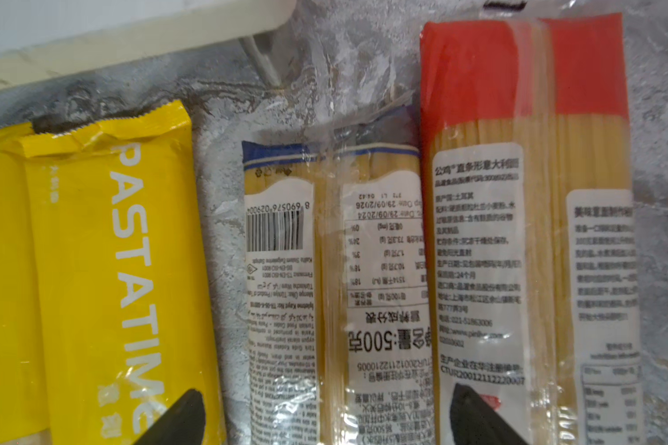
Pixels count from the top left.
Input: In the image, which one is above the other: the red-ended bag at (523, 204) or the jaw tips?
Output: the red-ended bag at (523, 204)
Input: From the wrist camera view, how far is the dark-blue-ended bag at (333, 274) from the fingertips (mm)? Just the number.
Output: 51
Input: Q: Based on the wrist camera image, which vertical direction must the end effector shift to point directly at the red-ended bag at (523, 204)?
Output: up
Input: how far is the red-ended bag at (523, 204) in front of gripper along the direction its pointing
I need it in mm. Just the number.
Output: 54
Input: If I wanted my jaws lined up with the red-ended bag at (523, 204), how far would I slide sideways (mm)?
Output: right: 80
